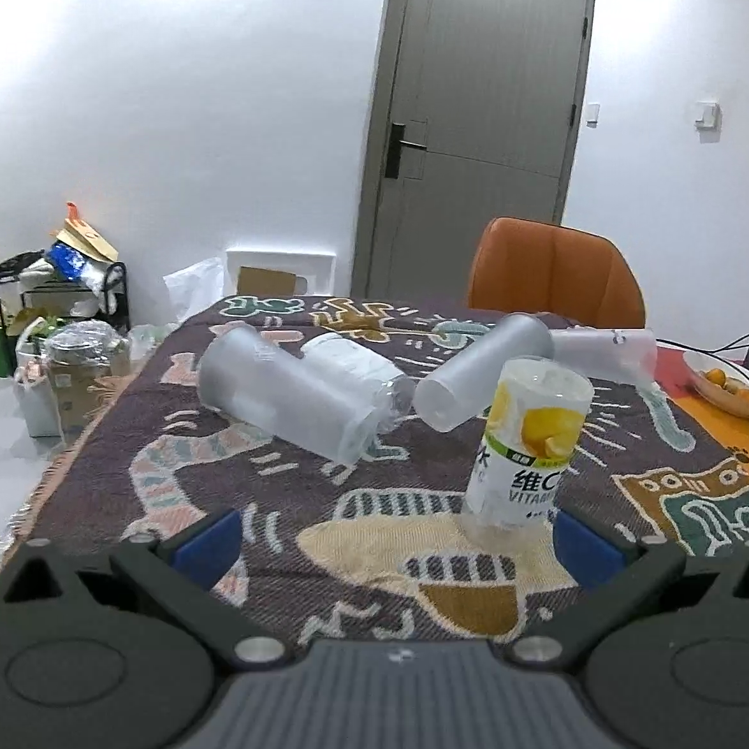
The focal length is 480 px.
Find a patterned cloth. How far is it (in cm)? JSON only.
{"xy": [359, 551], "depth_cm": 30.4}
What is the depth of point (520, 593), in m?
0.29
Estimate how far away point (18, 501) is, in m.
1.10
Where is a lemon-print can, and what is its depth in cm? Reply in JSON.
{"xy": [540, 405], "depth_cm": 26.7}
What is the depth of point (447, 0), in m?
1.37
